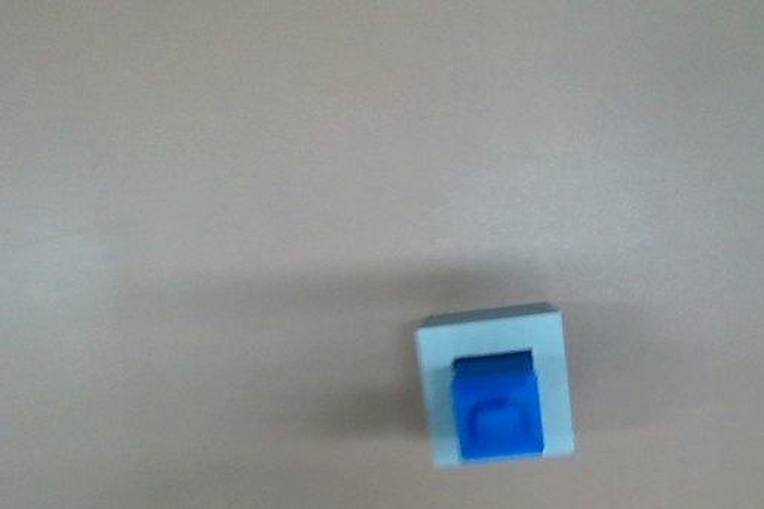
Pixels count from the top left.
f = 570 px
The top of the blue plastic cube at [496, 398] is 13.4cm above the table.
